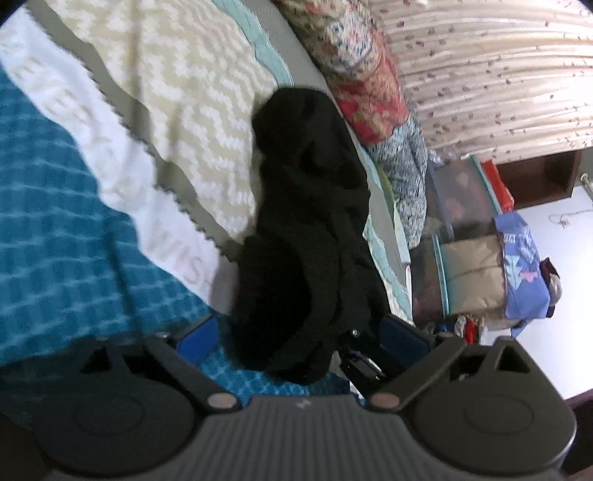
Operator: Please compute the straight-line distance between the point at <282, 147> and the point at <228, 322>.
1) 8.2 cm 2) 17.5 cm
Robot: 2) 17.5 cm
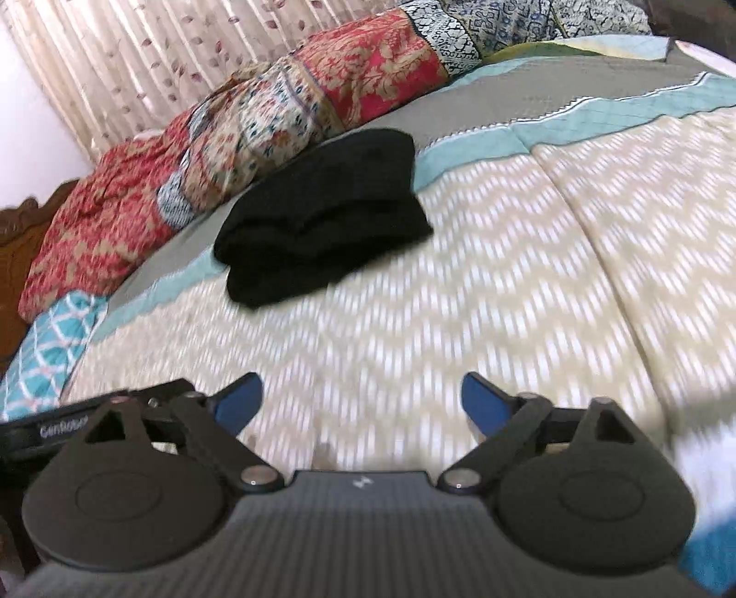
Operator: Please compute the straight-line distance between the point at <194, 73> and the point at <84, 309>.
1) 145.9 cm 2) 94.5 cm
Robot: 2) 94.5 cm
